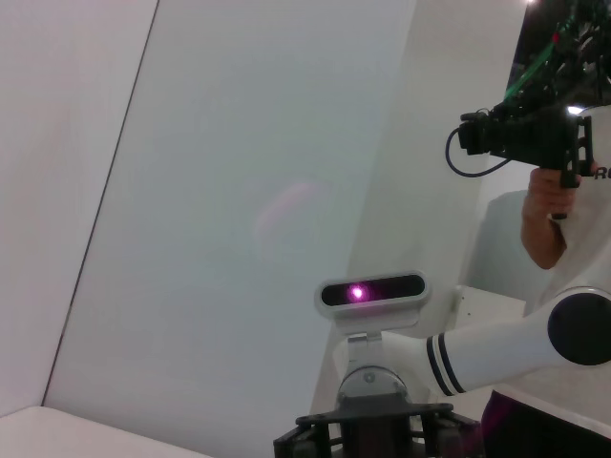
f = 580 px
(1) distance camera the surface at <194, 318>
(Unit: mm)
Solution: 891 millimeters or so.
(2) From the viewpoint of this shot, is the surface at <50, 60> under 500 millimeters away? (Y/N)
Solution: N.
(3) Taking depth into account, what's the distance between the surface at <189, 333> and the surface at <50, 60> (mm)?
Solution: About 429 millimeters apart.
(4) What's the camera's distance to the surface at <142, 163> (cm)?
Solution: It's 90.4 centimeters away.
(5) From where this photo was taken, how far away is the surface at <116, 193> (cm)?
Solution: It's roughly 89.9 centimeters from the lens.
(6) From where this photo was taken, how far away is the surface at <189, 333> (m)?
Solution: Its depth is about 0.889 meters.
